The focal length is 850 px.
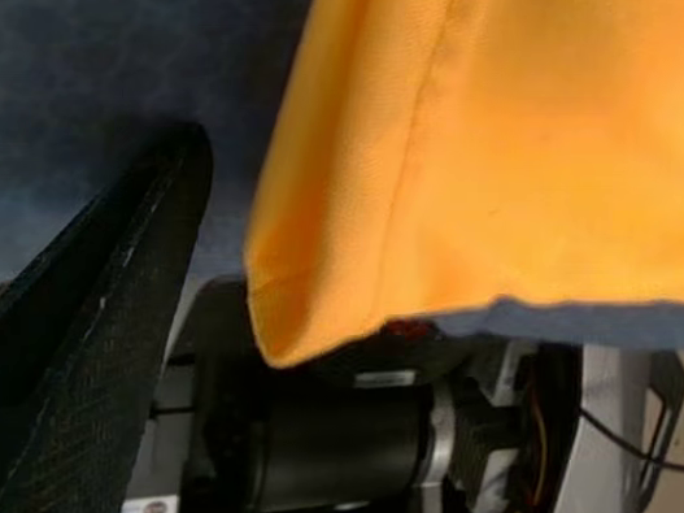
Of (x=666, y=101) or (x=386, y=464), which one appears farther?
(x=386, y=464)

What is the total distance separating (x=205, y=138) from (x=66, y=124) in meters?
0.018

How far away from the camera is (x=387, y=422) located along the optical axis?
0.615 m

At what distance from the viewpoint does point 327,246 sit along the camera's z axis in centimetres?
11.5

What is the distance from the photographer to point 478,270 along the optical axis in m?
0.137

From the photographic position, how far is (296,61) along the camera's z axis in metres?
0.106

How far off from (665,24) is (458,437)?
56.3 centimetres

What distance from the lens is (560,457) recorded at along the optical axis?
64.5 centimetres

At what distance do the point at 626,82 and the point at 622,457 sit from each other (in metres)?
0.595

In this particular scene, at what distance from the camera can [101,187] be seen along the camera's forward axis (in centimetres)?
11.9

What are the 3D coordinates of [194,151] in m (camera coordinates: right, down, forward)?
(-0.019, -0.014, 0.116)

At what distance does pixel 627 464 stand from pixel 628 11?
615 millimetres

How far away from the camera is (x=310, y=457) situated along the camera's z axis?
60.5cm

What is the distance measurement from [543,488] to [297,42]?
61.7 cm

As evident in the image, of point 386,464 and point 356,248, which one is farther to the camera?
point 386,464

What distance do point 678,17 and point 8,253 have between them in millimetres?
104

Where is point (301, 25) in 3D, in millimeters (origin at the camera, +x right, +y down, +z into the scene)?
(-5, -30, 108)

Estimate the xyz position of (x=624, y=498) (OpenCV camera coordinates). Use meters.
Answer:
(0.230, 0.196, 0.678)

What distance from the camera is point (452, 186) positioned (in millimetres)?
124

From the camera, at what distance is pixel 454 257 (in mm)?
133
